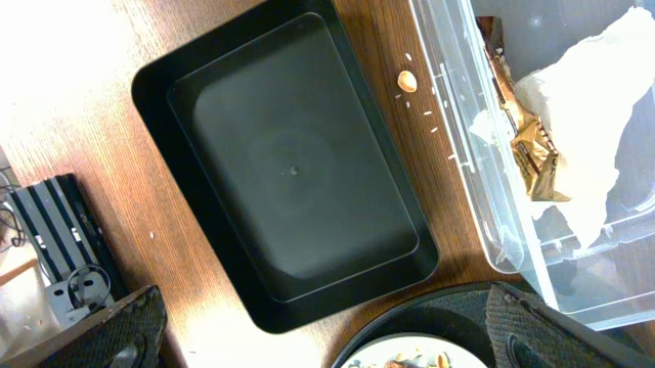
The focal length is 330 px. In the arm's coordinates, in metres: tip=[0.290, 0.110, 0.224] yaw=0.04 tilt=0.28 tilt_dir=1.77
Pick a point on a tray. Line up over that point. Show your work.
Tray: pixel (256, 103)
Spot straight below the gripper: (338, 177)
Error right in the picture ≈ -0.078 m
Error up in the picture ≈ 0.069 m
Picture right, in the arm's axes = (cos(yaw), sin(yaw)) = (cos(0.04), sin(0.04)) = (0.999, 0.040)
Picture up, in the arm's axes = (-sin(yaw), cos(yaw)) = (-0.040, 0.999)
Move = error right × picture right + error up × picture up = -0.078 × (0.999, 0.040) + 0.069 × (-0.040, 0.999) = (-0.081, 0.066) m
Goal = tip + move = (0.290, 0.110) + (-0.081, 0.066) = (0.209, 0.176) m
Length of the move = √((-0.081)² + 0.066²) = 0.104 m
Lined up before the move (within 0.02 m)? 0.104 ≥ 0.02, so no
